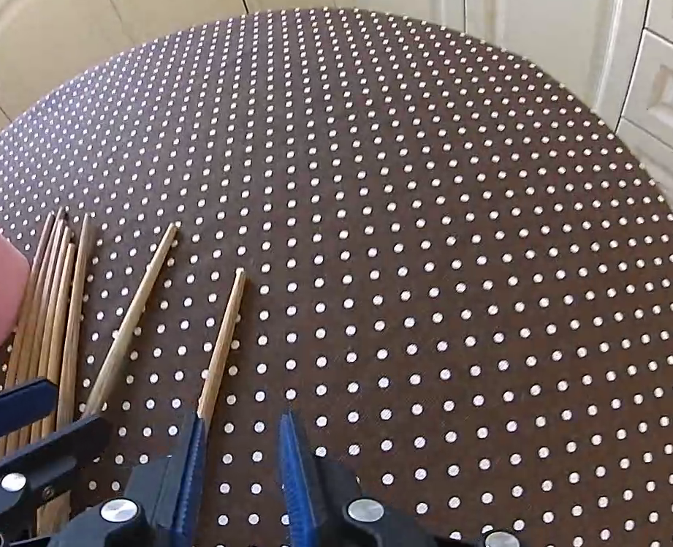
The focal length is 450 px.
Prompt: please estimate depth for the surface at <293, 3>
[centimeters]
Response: Roughly 112.9 centimeters

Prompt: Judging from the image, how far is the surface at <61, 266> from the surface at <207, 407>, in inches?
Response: Roughly 4.7 inches

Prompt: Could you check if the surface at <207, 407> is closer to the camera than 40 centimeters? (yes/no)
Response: Yes

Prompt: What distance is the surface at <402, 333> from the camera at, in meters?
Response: Roughly 0.183 meters

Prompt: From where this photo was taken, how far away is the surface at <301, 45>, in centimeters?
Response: Roughly 30.5 centimeters

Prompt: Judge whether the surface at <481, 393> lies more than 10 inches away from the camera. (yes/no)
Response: No

